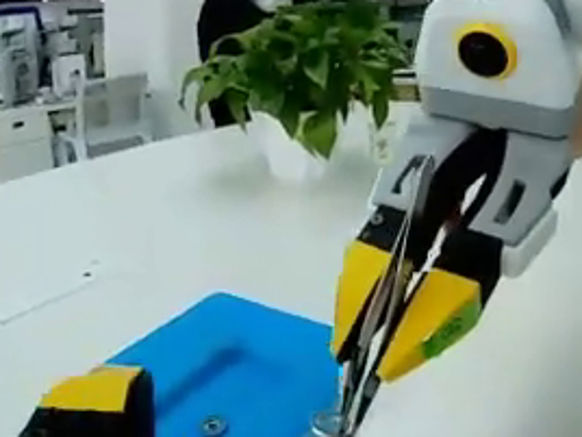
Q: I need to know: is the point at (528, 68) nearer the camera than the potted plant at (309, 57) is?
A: yep
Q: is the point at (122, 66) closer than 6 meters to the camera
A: yep
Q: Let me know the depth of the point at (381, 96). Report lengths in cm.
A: about 75.5 centimeters
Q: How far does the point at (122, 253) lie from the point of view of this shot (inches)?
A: about 22.3 inches
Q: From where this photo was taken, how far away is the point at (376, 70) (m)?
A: about 0.710 meters
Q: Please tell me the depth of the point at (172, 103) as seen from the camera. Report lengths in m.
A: about 3.066 meters
